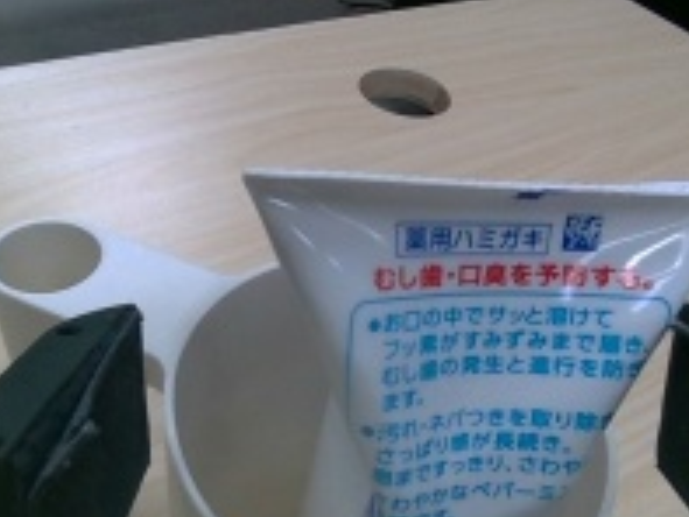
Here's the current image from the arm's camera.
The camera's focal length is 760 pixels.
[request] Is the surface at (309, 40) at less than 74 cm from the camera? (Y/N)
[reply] Y.
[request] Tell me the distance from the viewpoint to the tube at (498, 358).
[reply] About 9.2 cm.
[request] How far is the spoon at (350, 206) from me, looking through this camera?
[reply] I don't see any spoon in this image.
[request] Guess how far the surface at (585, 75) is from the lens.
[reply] About 45.1 cm.
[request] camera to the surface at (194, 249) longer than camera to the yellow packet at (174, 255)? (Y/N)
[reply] I can't tell, because I don't see any yellow packet.
